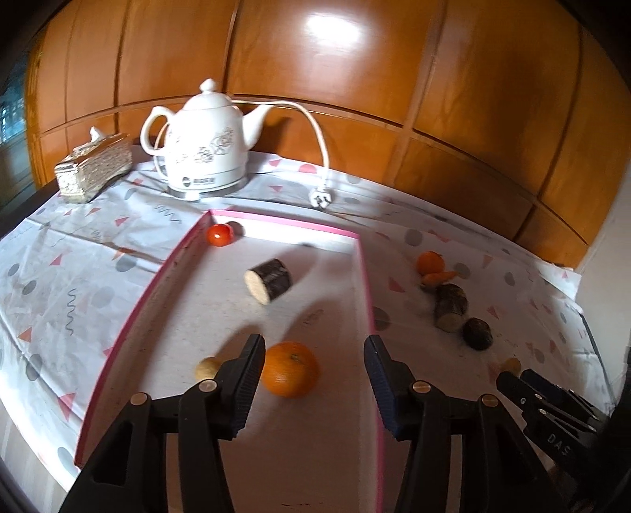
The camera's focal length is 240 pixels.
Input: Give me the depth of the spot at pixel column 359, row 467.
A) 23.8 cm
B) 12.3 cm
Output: B
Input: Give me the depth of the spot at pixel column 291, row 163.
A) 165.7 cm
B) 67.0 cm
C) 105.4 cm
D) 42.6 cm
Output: D
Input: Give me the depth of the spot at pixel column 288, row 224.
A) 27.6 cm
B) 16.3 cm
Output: A
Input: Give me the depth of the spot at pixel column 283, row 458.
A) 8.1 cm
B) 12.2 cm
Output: B
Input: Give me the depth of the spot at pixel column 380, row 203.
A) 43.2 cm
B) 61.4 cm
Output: A
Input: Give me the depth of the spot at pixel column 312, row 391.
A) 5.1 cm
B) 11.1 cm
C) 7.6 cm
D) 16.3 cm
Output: D
